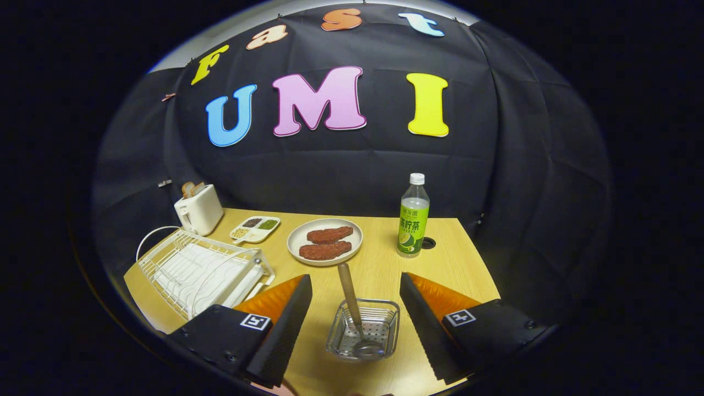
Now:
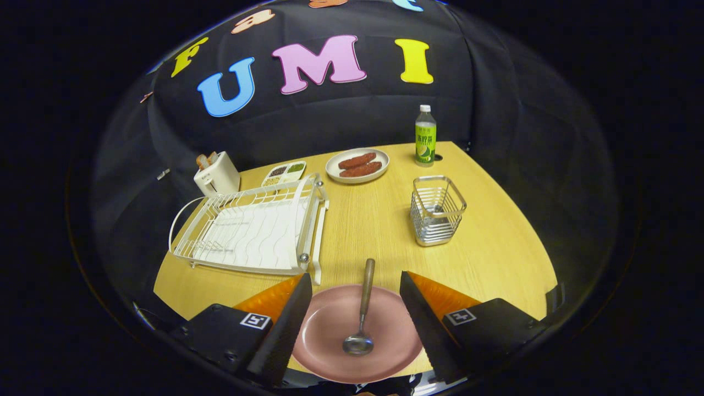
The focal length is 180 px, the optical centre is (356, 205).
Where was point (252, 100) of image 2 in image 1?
[247, 136]
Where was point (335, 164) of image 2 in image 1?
[303, 234]
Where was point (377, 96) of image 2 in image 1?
[376, 152]
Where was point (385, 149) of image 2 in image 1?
[369, 223]
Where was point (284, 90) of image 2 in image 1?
[276, 131]
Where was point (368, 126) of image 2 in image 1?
[360, 187]
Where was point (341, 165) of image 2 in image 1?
[309, 236]
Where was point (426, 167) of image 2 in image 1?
[407, 258]
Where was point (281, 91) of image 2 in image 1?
[274, 131]
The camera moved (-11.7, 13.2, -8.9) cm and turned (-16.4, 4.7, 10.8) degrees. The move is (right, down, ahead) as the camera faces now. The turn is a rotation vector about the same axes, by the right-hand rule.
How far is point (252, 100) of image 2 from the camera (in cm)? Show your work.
Same point in image 1: (247, 136)
Lens distortion: too large to triangulate
Depth by eye: about 53.3 cm
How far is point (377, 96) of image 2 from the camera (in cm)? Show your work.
Same point in image 1: (376, 152)
Lens distortion: too large to triangulate
Depth by eye: about 60.1 cm
